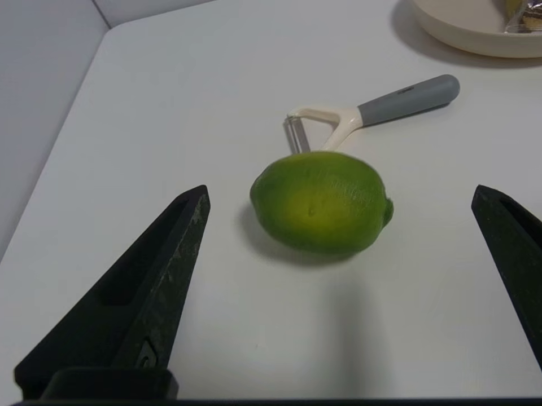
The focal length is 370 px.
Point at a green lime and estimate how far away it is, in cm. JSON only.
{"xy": [322, 204], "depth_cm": 19.3}
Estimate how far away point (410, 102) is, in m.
0.292
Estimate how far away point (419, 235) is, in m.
0.237
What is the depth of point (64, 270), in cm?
27.3
